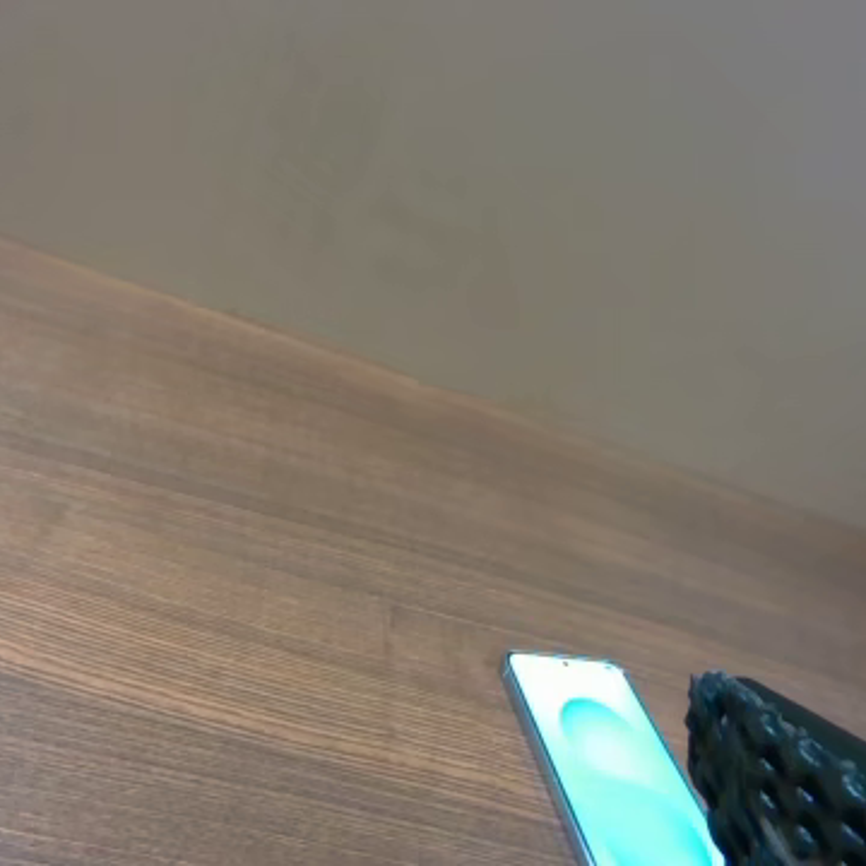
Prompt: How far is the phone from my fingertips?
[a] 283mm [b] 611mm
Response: a

